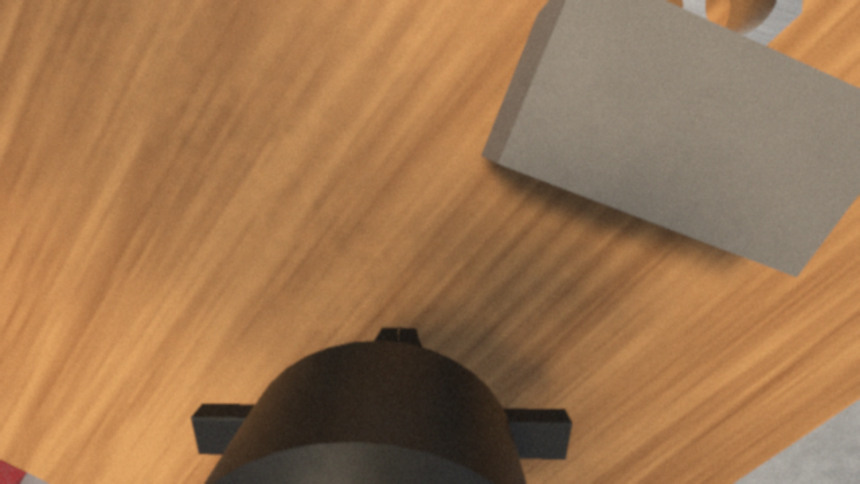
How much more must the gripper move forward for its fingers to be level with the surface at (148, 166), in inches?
0.2 inches.
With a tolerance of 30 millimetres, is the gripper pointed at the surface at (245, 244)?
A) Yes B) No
B
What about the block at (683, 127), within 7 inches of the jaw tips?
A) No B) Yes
B
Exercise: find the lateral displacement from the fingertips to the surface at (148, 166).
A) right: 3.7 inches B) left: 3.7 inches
B
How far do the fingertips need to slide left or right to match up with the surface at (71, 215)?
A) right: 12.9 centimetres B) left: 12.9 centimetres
B
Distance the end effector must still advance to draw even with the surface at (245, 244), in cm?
0.5 centimetres.
